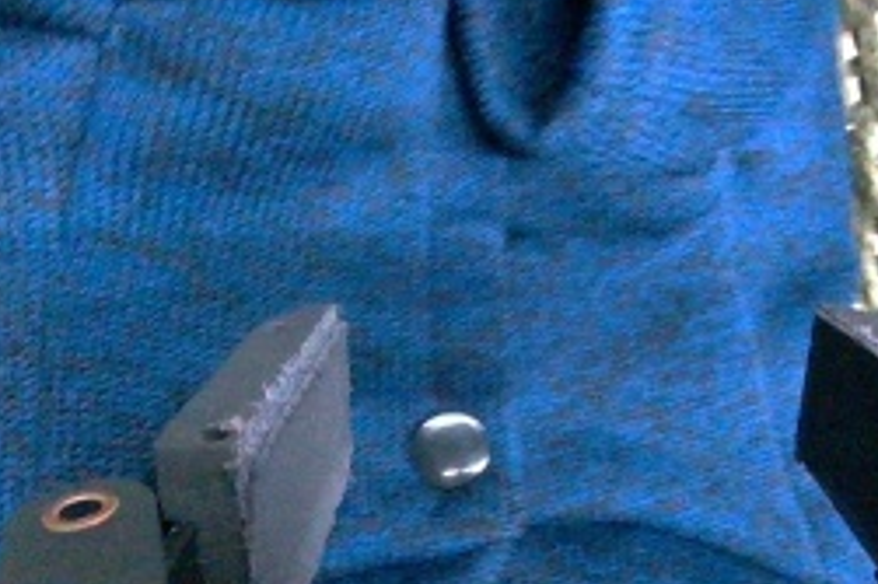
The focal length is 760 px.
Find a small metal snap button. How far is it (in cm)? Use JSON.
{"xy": [449, 449], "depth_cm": 11.9}
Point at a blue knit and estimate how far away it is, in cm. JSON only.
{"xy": [120, 166], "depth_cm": 10.9}
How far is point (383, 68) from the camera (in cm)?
11.7
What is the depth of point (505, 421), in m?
0.126
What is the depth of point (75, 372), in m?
0.108
